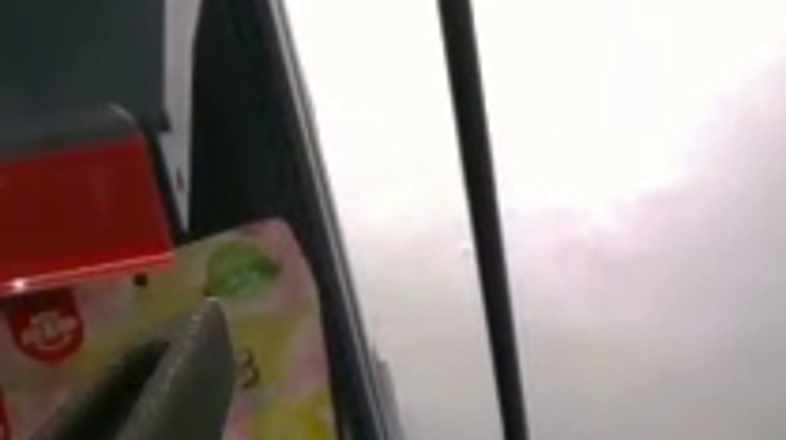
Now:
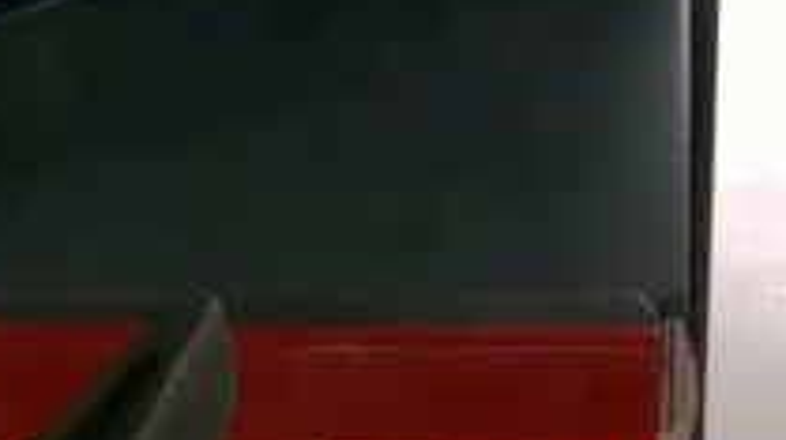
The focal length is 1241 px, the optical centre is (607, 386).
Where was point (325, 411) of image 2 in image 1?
out of view
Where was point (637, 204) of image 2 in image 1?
[115, 52]
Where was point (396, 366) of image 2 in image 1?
out of view
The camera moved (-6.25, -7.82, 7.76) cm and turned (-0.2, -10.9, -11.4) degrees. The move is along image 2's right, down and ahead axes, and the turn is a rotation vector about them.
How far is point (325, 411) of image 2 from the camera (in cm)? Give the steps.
Match in image 1: out of view, so can't triangulate
Depth by eye ≈ 30.8 cm
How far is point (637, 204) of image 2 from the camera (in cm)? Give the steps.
Match in image 1: (115, 52)
Lens distortion: small
Corrected for the turn = (115, 52) rotated by (0.2, 10.9, 11.4) degrees = (441, 0)
Disparity in y = 0 − 204 = -204 px
Pixels from centre = 0 − 386 = -386 px
Depth = (focal length × move down − pixels from centre × move ahead) ÷ disparity = (1241 × (-7.82) − (-386) × 7.76) ÷ (-204) = (-9704.62 − (-2995.36)) ÷ (-204) = -6709.26 ÷ (-204) = 32.9 cm
